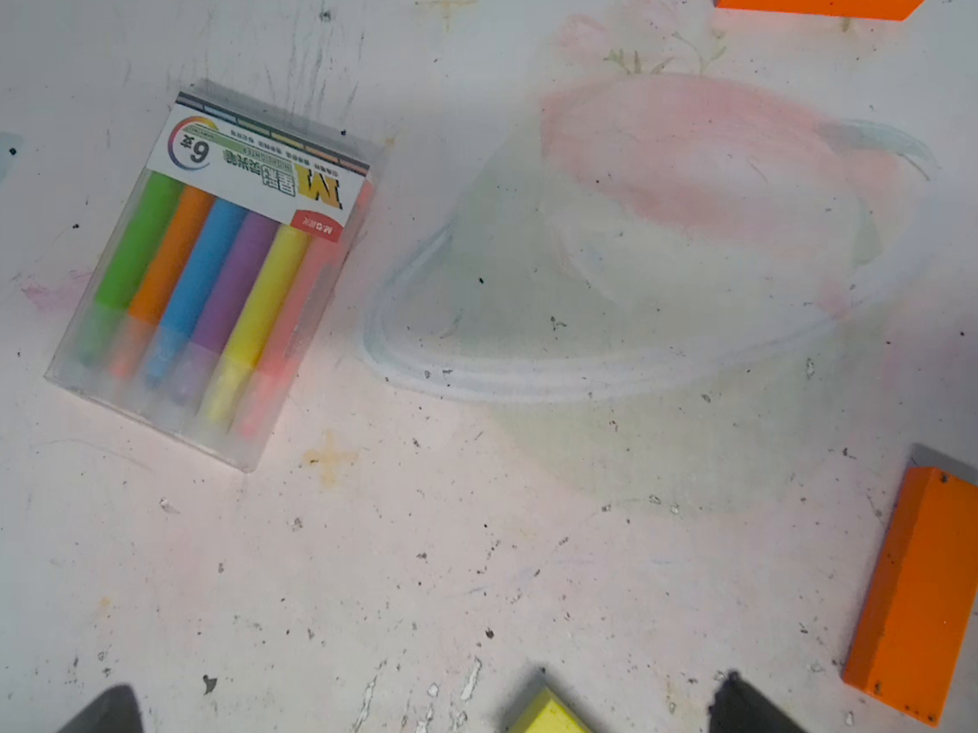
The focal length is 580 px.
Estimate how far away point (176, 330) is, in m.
0.260
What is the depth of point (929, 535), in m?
0.230
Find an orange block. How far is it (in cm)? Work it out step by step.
Location: (921, 595)
Opposite edges: (888, 704), (959, 479)
Apparent size = √((959 - 888)² + (704 - 479)²) = 236 px
True size ≈ 8.7 cm
Distance from the camera = focal length · true size / apparent size = 580 · 8.7 / 236 = 21.4 cm
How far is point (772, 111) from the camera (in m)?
0.276
